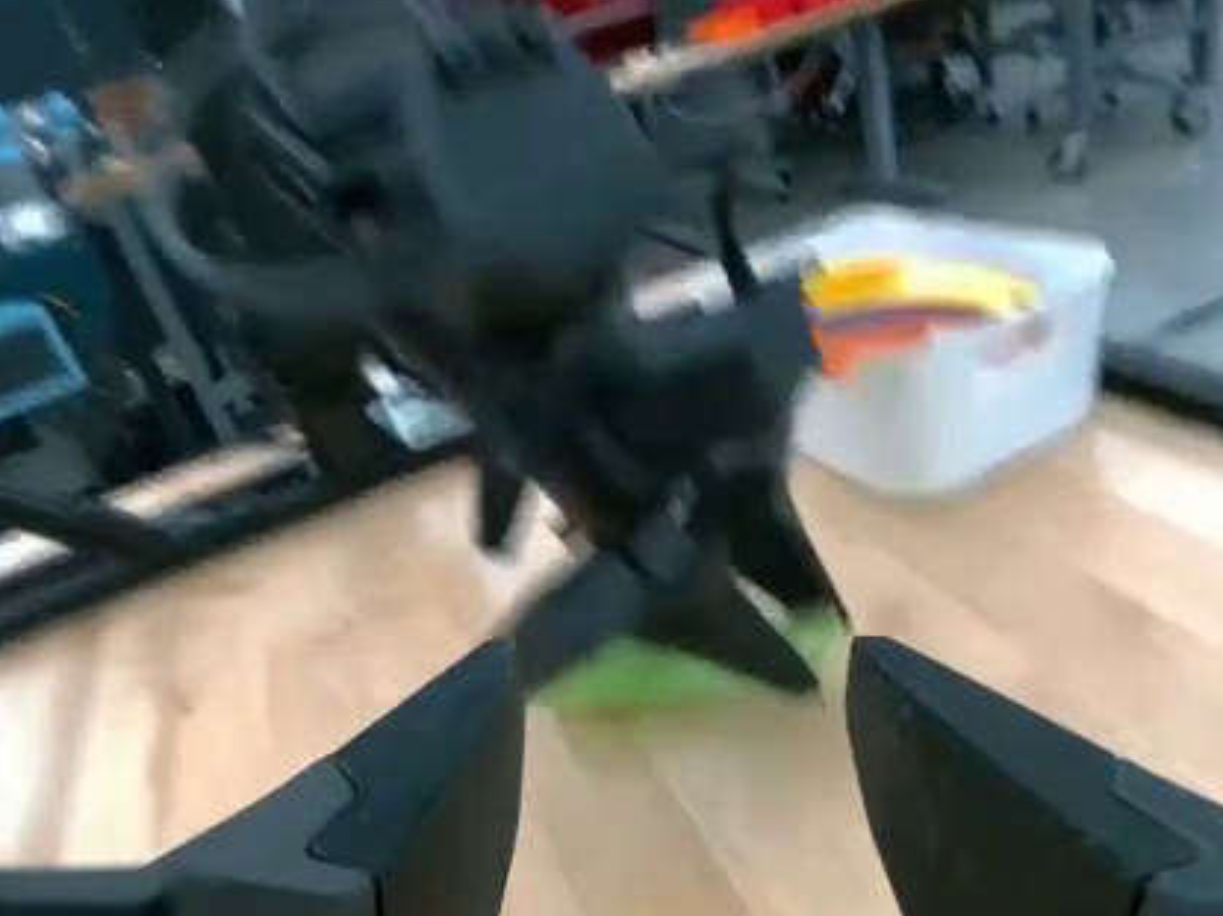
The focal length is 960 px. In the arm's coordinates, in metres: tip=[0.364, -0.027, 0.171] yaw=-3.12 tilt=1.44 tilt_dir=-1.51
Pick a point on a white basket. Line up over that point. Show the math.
White basket: at (944, 407)
Where the gripper would land: below the picture
Gap right in the picture ≈ 0.110 m
Gap up in the picture ≈ 0.301 m
Picture right, in the arm's axes = (cos(yaw), sin(yaw)) = (cos(-3.12), sin(-3.12)) = (-1.000, -0.022)
Picture up, in the arm's axes = (-sin(yaw), cos(yaw)) = (0.022, -1.000)
Move = gap right × picture right + gap up × picture up = 0.110 × (-1.000, -0.022) + 0.301 × (0.022, -1.000) = (-0.103, -0.303) m
Target = tip + move = (0.364, -0.027) + (-0.103, -0.303) = (0.261, -0.330) m
Length of the move = √((-0.103)² + (-0.303)²) = 0.320 m
Lined up already (within 0.02 m)? 0.320 ≥ 0.02, so no
